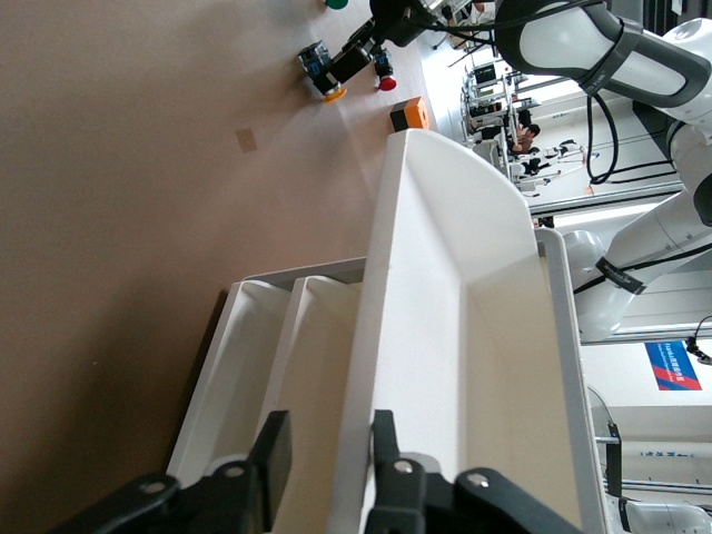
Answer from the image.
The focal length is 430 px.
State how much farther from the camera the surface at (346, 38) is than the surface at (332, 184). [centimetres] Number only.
13.9
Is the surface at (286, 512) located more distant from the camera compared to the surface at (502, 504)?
Yes.
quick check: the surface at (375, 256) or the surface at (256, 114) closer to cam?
surface at (375, 256)
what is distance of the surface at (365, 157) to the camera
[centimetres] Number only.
79.3
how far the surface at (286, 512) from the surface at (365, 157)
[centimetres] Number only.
62.6
